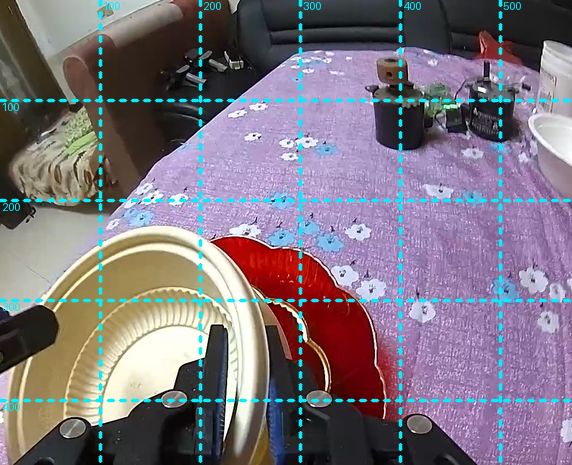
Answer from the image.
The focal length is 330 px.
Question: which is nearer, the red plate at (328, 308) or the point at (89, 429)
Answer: The point at (89, 429).

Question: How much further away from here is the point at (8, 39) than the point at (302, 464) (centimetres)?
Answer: 170.2 centimeters.

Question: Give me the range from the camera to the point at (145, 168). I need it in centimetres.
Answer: 134.0 centimeters.

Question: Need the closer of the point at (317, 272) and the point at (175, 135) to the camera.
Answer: The point at (317, 272).

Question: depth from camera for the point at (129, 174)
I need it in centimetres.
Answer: 134.1 centimeters.

